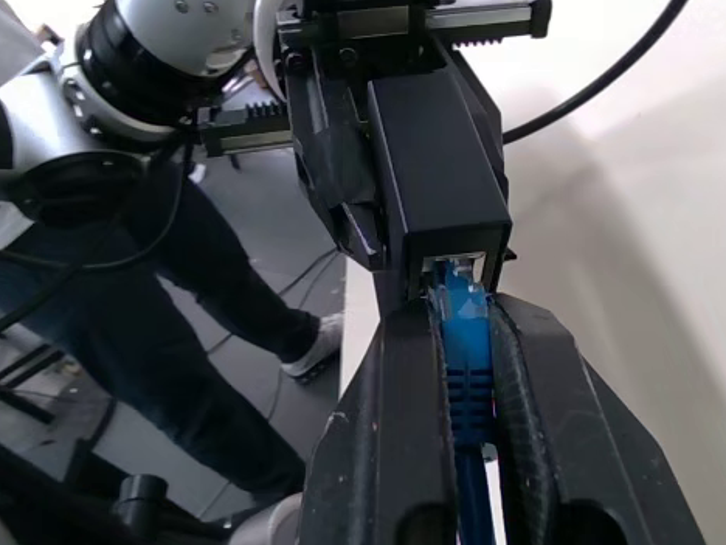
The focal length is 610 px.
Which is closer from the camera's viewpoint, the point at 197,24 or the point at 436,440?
the point at 436,440

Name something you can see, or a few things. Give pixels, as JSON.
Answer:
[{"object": "blue Ethernet cable", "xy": [463, 339]}]

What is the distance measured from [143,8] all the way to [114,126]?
0.065 metres

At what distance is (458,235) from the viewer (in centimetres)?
10.1

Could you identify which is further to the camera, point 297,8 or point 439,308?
point 297,8

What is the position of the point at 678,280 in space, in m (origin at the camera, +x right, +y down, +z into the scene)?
(0.112, 0.003, 0.210)

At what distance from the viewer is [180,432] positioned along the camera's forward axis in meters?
0.898

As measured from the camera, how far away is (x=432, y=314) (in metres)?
0.087

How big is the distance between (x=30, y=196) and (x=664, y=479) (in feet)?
0.996

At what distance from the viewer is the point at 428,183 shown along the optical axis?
0.106 m

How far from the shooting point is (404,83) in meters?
0.134

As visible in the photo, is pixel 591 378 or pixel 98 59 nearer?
pixel 591 378

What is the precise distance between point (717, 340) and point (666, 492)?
15.3 cm

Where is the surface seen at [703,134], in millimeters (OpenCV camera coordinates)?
(140, -57, 242)

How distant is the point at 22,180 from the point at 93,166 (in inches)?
1.28

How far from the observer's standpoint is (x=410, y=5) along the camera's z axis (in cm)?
14.2

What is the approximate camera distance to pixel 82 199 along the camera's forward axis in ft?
0.995

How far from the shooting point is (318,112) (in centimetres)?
13.8
